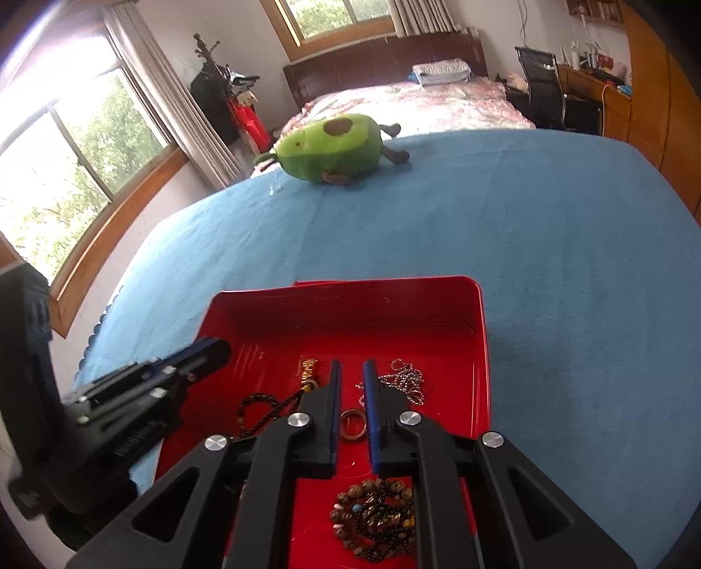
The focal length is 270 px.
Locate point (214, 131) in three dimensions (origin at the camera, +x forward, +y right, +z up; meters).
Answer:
(1.561, -1.037, 1.273)

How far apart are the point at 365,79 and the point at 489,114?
1322mm

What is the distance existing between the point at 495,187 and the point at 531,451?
0.32m

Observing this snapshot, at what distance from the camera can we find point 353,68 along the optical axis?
1754 millimetres

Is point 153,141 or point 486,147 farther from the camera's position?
point 153,141

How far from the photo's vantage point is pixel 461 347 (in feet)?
0.70

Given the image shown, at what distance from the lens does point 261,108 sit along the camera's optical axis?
2.15 m

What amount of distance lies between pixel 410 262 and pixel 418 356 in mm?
105

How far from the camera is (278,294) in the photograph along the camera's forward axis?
9.18 inches

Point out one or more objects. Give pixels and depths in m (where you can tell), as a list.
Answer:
- silver chain [405,381]
- red tray [351,289]: 0.210 m

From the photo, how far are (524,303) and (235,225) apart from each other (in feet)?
1.58

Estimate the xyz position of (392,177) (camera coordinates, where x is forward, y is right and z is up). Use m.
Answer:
(0.384, 0.066, 0.187)

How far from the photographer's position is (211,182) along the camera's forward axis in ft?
5.58

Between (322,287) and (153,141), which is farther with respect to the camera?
(153,141)

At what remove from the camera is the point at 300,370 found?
0.829 feet

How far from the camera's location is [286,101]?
2.08m

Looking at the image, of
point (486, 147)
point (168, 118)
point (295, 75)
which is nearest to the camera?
point (486, 147)

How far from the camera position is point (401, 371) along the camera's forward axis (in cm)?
21.6
